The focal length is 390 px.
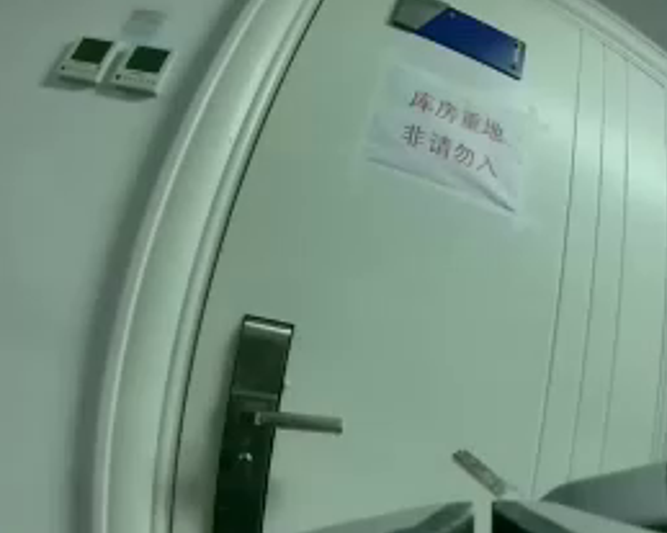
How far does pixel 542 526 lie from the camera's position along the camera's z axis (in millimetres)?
69

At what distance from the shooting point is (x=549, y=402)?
1.929 ft

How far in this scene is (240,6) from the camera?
681 millimetres

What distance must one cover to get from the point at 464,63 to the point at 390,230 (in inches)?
15.69

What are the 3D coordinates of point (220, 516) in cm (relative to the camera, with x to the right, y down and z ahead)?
(-18.1, 34.1, 50.9)

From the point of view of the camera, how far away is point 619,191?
0.703m

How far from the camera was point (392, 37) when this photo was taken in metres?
0.714

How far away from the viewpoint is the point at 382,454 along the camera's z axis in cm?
55.3

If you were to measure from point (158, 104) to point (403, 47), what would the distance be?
440 mm

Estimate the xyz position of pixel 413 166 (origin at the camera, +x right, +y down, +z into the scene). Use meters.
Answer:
(0.129, -0.174, 0.658)

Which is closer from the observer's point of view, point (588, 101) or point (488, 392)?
point (488, 392)

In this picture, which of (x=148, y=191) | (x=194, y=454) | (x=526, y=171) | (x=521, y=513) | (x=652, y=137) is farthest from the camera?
(x=652, y=137)

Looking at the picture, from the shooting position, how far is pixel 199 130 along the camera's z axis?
619mm

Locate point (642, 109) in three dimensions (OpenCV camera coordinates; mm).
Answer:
(761, -450, 774)

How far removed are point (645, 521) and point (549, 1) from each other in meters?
1.147

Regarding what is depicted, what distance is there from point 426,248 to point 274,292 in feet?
0.812

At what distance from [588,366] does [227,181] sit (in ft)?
2.333

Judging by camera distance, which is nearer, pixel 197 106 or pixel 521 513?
pixel 521 513

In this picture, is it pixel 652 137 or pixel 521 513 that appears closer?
pixel 521 513

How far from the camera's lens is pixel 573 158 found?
706 millimetres

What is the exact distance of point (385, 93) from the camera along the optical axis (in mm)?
683

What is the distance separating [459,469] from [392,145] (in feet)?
1.832

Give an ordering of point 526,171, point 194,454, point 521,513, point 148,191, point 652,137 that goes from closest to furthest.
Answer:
point 521,513 → point 194,454 → point 148,191 → point 526,171 → point 652,137
